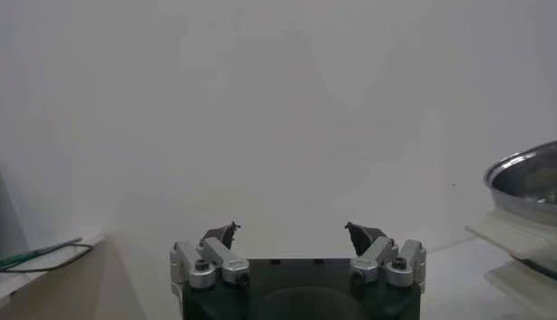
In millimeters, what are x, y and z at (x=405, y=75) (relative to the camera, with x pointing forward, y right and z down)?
(607, 257, -171)

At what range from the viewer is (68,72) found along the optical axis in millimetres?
580

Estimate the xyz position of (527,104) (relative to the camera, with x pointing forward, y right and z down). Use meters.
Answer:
(0.624, 0.522, -0.116)

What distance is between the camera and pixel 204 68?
588mm

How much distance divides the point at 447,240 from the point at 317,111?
15.85 inches

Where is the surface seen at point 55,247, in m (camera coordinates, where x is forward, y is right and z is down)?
(0.575, -0.437, 0.170)

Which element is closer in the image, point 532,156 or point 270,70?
point 532,156

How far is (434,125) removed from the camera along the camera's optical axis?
623 millimetres

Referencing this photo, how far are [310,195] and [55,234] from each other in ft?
1.807

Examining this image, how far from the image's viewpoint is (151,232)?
0.631 metres

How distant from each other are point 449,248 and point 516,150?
25.6 cm

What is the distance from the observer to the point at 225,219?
63.3 cm

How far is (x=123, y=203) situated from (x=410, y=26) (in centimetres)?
68.9

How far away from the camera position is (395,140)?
624 mm

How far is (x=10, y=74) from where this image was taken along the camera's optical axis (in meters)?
0.579

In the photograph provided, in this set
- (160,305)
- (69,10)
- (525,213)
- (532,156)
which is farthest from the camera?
(160,305)

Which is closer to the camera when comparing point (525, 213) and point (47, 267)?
point (525, 213)

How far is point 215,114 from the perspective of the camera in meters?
0.601

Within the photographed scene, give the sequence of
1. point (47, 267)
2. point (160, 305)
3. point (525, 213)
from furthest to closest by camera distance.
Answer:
point (160, 305) → point (47, 267) → point (525, 213)

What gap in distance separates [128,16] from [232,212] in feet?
1.434

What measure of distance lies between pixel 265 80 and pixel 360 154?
0.248 metres

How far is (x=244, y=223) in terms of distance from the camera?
2.085 ft
